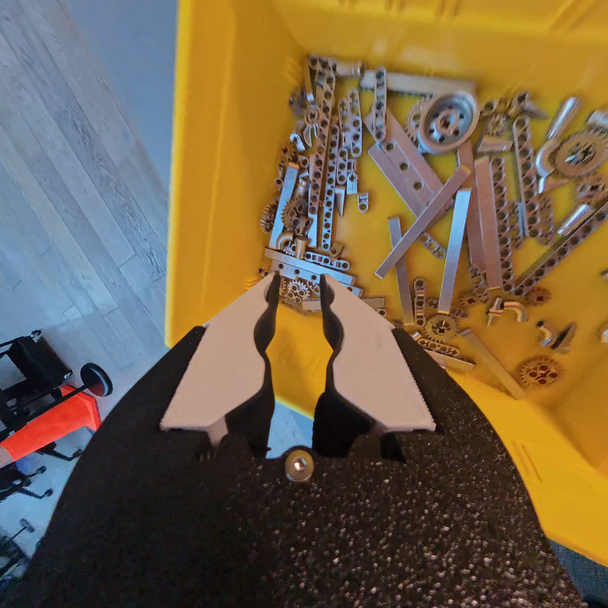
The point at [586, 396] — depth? 17.6 cm.
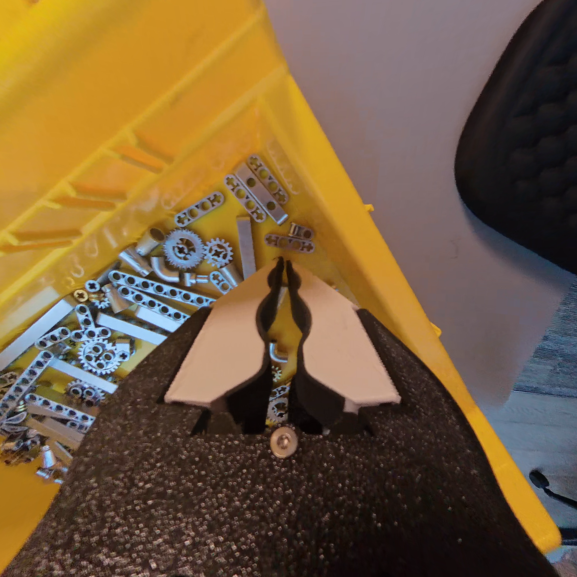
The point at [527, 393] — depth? 110.5 cm.
